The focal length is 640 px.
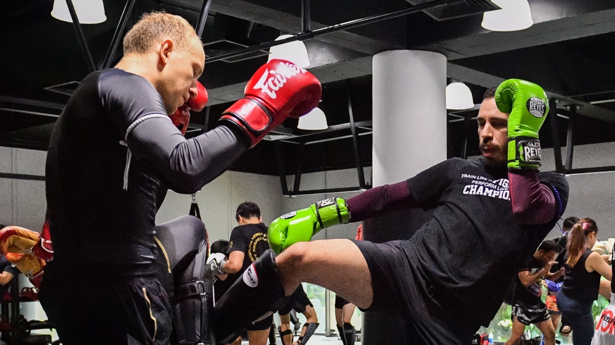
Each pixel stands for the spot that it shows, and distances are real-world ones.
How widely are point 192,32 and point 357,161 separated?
692 centimetres

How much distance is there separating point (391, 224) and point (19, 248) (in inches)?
91.5

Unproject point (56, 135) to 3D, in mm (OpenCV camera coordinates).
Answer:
(-655, -95, 1657)

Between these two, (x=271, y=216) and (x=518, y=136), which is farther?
(x=271, y=216)

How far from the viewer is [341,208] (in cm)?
295

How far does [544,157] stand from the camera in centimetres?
973

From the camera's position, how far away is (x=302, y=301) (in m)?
8.03

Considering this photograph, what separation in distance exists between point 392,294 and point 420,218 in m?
0.86

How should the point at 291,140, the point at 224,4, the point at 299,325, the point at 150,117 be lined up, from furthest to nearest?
the point at 291,140 > the point at 299,325 > the point at 224,4 > the point at 150,117

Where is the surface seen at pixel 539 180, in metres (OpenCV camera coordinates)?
(0.99, 0.04, 2.72)

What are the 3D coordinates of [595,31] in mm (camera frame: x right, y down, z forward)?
(2505, -1232, 5527)

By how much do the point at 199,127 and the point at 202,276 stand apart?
654 cm

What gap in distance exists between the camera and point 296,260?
2.40 meters

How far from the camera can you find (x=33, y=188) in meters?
9.38

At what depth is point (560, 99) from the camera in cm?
802

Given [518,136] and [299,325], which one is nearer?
[518,136]

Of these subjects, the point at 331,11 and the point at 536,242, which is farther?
the point at 331,11

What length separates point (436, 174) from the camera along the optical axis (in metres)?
2.89

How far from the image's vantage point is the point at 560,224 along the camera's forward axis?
9.36m

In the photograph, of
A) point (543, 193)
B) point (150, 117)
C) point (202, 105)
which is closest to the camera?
point (150, 117)

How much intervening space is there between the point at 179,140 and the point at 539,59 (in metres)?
6.81

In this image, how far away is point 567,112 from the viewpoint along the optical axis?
30.1ft

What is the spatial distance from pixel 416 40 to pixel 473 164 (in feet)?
10.6
